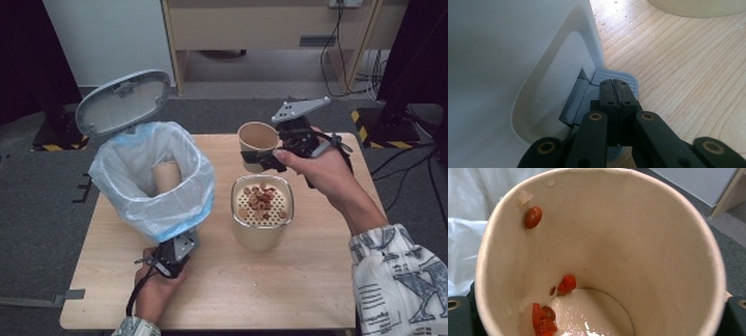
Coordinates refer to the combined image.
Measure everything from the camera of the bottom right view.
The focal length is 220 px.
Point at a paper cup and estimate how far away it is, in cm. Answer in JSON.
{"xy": [600, 266], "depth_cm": 15.7}
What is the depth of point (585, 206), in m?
0.116
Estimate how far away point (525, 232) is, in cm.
10.0
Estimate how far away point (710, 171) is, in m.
1.319
